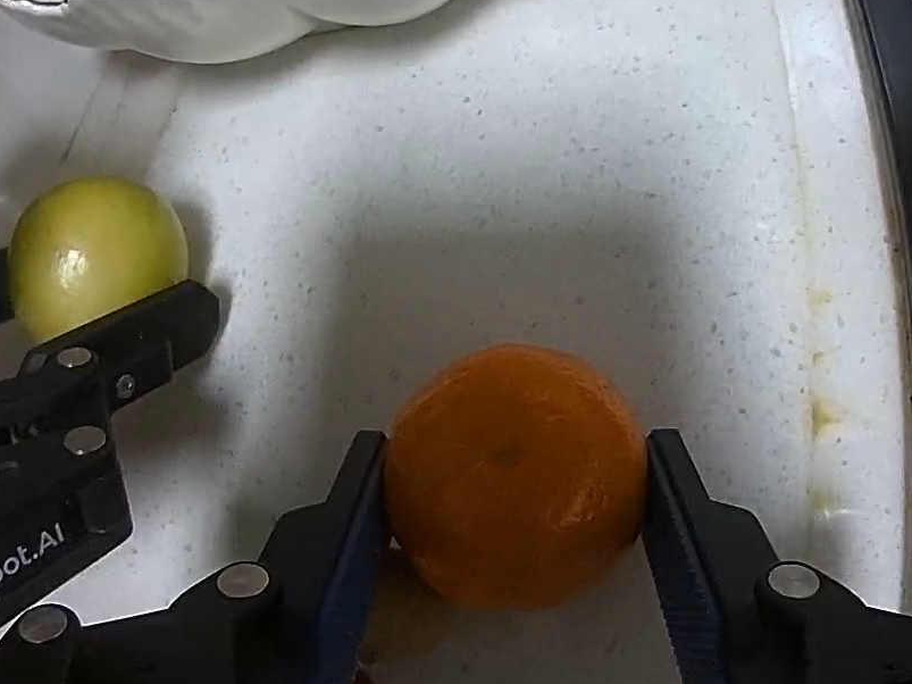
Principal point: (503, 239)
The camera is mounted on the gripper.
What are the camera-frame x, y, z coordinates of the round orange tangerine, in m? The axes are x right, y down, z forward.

(0.000, 0.031, 0.099)

